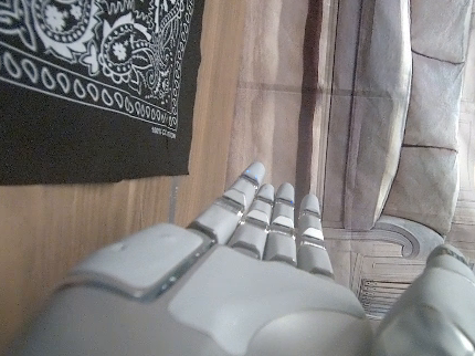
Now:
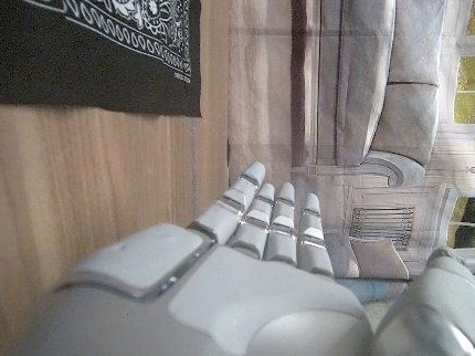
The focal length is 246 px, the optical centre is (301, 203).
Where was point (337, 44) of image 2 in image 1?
[349, 103]
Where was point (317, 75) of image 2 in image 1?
[327, 132]
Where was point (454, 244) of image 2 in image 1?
out of view
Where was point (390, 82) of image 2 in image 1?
[405, 144]
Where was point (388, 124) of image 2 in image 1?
[402, 188]
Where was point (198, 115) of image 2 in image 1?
[183, 173]
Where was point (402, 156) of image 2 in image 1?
[418, 223]
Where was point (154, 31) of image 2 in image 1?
[116, 79]
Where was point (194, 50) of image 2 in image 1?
[186, 103]
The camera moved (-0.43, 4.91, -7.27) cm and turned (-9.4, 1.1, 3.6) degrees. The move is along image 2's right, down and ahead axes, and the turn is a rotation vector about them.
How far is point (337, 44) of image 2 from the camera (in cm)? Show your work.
In image 1: (349, 103)
Lens distortion: small, but non-square pixels can throw off triangulation
Estimated depth: about 58.8 cm
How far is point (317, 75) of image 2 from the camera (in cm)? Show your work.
In image 1: (327, 132)
Lens distortion: small, but non-square pixels can throw off triangulation
Estimated depth: about 60.9 cm
